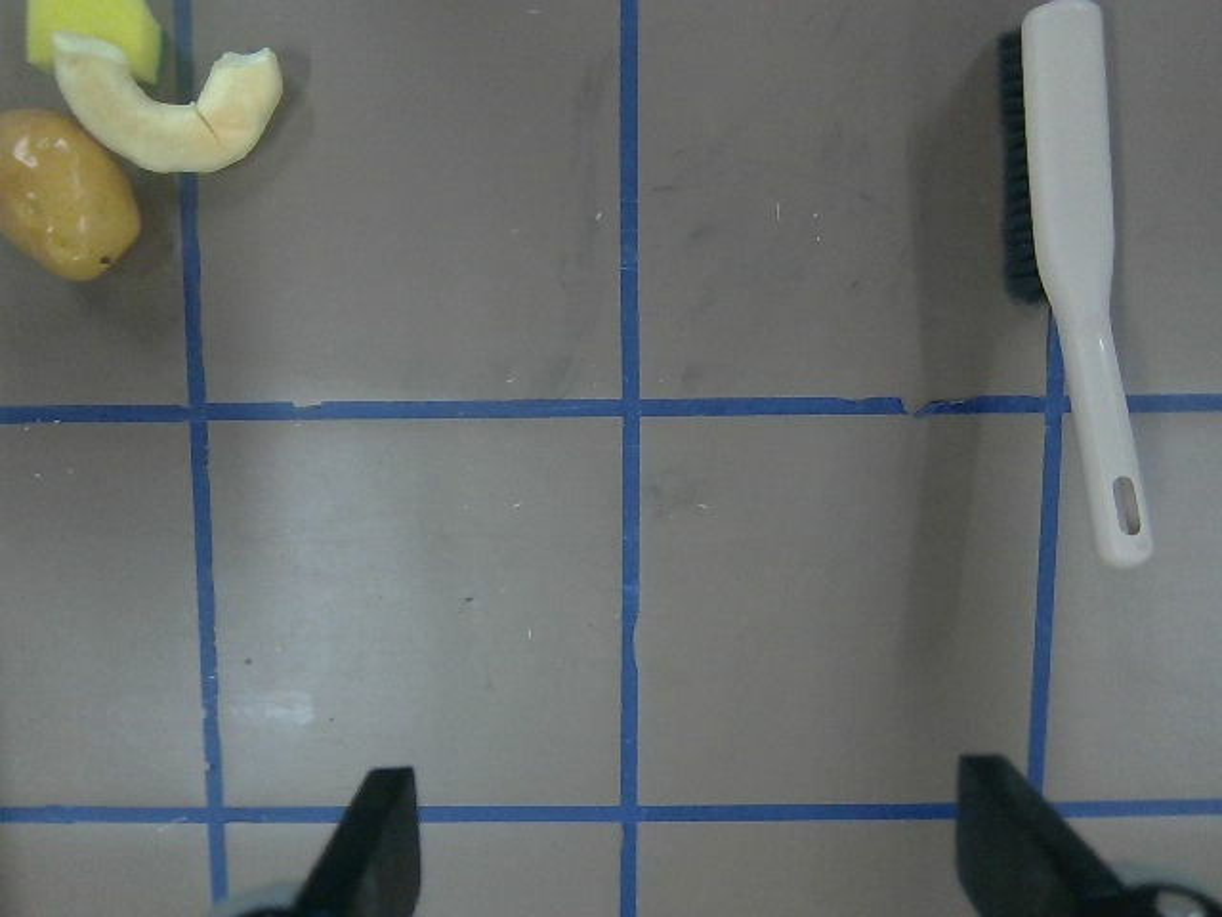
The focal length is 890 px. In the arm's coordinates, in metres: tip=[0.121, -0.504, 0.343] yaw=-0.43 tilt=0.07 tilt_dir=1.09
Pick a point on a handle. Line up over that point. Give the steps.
Handle: at (1093, 371)
Spot straight below the gripper: (640, 540)
Gap right in the picture ≈ 0.223 m
Gap up in the picture ≈ 0.086 m
Picture right, in the arm's axes = (cos(yaw), sin(yaw)) = (cos(-0.43), sin(-0.43)) = (0.909, -0.417)
Picture up, in the arm's axes = (-sin(yaw), cos(yaw)) = (0.417, 0.909)
Move = gap right × picture right + gap up × picture up = 0.223 × (0.909, -0.417) + 0.086 × (0.417, 0.909) = (0.239, -0.015) m
New position = tip + move = (0.121, -0.504) + (0.239, -0.015) = (0.360, -0.519) m
Distance to move = √(0.239² + (-0.015)²) = 0.239 m
Lined up to begin with (within 0.02 m)? 0.239 ≥ 0.02, so no
